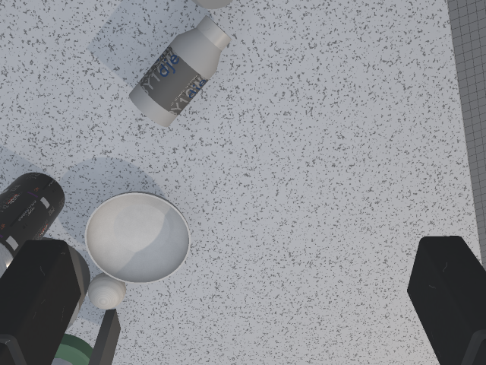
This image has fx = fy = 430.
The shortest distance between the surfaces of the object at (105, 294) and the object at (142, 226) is 0.5cm.
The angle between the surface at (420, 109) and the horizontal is 0 degrees.
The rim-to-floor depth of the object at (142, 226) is 2.5cm.
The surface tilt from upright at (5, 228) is 0 degrees.
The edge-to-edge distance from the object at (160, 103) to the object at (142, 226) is 7.0cm.
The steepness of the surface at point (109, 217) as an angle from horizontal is 31 degrees.
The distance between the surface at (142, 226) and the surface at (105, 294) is 8.0cm.
